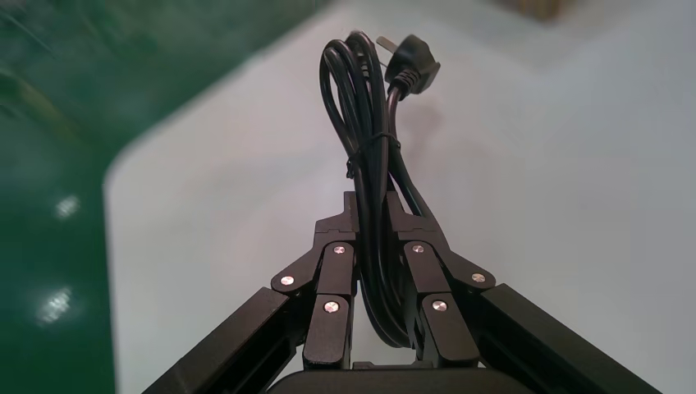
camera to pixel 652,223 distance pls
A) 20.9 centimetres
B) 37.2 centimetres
A)
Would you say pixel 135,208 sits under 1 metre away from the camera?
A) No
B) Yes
B)
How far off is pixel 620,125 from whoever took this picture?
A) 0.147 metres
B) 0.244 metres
B)
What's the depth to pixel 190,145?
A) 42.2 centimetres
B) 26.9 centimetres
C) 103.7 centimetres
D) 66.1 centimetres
A)
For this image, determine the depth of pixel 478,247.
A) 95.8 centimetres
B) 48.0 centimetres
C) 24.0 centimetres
C)
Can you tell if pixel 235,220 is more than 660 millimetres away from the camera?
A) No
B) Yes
A)
